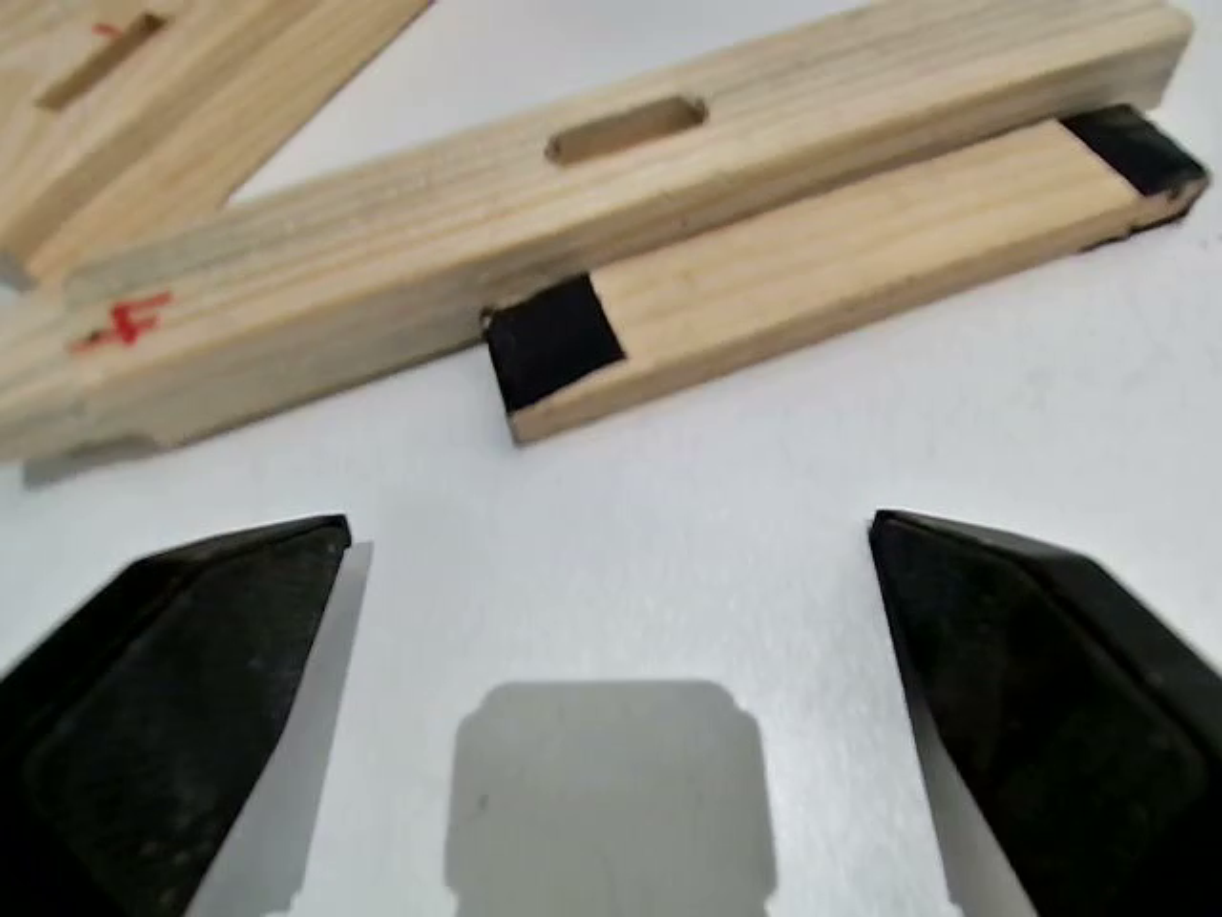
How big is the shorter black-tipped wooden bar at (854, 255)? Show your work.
Actual size: about 14.8 cm
Edge pixels: (496, 377), (1179, 145)
Apparent size = sqrt((1179 - 496)^2 + (377 - 145)^2) = 721 px
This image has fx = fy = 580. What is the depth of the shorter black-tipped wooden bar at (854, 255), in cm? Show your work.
Depth = focal length * actual size / apparent size = 580 * 14.8 / 721 = 11.9 cm
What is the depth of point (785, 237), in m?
0.12
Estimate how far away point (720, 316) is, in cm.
10.9
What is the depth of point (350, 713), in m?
0.10
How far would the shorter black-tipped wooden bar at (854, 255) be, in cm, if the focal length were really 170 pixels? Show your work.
Depth = focal length * actual size / apparent size = 170 * 14.8 / 721 = 3.5 cm
